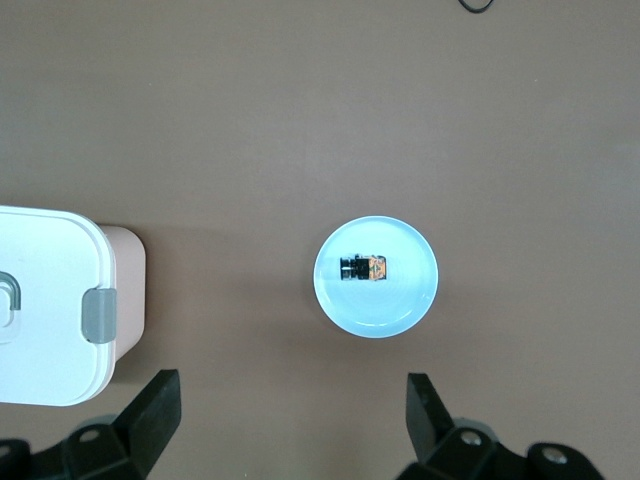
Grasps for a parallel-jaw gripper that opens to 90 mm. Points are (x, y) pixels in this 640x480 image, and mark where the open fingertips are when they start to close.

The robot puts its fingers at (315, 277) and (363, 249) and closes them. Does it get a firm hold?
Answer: No

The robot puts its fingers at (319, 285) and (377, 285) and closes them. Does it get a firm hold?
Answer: No

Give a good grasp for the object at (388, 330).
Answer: [[311, 272], [369, 272]]

